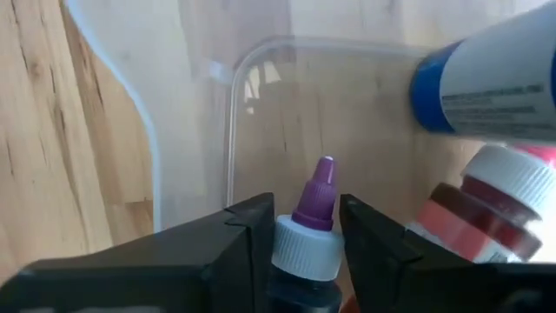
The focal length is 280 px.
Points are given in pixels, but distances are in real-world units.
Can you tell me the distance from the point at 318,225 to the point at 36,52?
12.5cm

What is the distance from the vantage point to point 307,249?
0.091 metres

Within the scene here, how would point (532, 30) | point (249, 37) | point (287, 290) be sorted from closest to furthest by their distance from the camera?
point (532, 30), point (287, 290), point (249, 37)

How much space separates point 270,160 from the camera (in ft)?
0.383

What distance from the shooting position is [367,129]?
0.115m

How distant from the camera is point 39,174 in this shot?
4.56 inches

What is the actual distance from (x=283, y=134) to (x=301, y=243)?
1.76 inches

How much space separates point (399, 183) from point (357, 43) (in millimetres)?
60

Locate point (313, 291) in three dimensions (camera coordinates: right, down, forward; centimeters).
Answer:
(0.9, 4.3, 9.0)

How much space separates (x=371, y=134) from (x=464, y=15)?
5.7cm

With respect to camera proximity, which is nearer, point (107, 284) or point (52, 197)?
point (107, 284)

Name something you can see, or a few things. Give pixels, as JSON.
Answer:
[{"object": "clear tub", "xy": [192, 123]}]

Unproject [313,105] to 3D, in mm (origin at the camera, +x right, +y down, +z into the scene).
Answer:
(12, -20, 113)

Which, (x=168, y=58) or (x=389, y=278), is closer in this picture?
(x=389, y=278)

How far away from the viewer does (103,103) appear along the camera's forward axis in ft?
0.366

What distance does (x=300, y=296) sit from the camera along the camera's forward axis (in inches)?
3.45

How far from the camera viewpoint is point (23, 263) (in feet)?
0.401

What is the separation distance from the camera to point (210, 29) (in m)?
0.108
